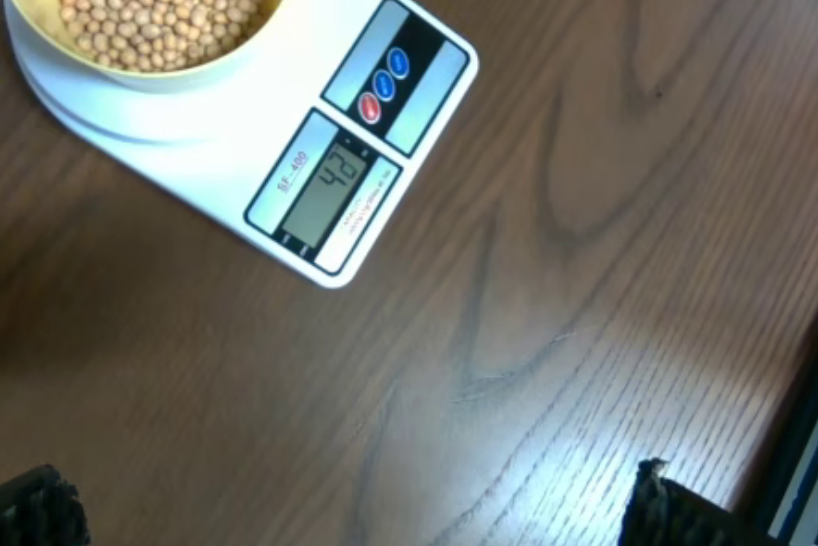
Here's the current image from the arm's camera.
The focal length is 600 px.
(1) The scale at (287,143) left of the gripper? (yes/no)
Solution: yes
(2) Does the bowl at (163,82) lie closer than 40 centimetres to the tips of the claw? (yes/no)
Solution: yes
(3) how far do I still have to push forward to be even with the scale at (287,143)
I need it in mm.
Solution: 231 millimetres
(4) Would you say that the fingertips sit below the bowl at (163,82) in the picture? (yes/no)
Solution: yes
